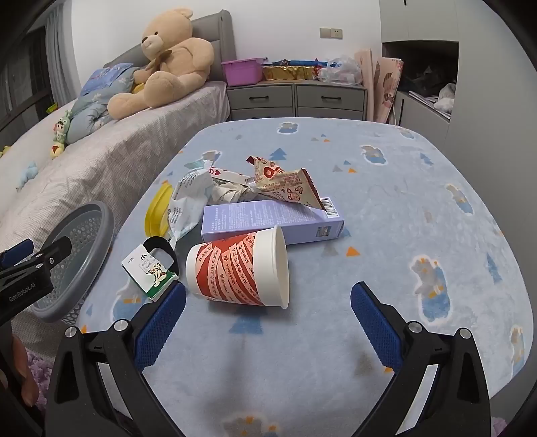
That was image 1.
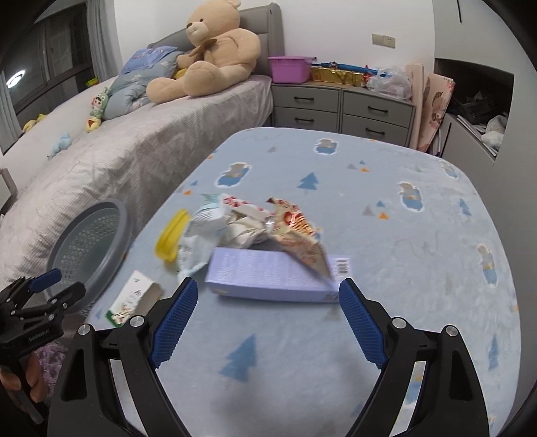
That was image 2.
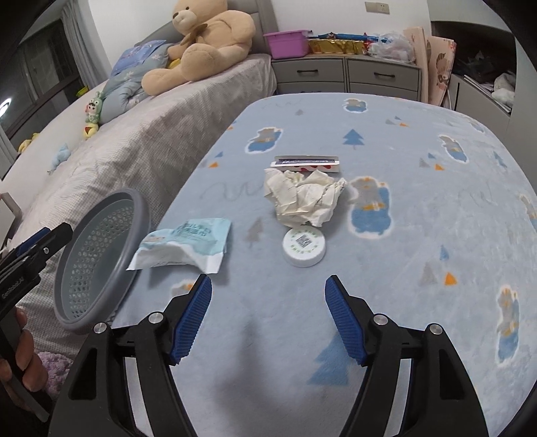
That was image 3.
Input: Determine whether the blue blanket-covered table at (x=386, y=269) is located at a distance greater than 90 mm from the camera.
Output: yes
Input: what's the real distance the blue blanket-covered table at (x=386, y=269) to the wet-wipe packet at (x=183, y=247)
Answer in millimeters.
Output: 182
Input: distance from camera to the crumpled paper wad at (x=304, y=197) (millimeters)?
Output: 175
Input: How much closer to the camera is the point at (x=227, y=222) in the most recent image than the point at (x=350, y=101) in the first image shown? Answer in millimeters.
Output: 863
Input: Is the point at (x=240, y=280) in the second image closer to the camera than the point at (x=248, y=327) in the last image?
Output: no
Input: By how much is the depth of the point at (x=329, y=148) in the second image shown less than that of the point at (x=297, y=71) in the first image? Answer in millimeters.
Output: 712
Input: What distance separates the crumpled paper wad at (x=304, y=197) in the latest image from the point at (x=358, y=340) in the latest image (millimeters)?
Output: 129
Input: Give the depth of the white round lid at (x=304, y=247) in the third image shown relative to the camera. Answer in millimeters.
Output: 179
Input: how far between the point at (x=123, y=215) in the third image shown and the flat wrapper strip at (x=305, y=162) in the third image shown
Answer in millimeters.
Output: 357
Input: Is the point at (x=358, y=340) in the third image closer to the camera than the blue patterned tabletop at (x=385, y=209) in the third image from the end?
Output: yes
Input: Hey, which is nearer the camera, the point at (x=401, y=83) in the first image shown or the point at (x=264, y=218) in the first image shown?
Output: point at (x=264, y=218) in the first image shown
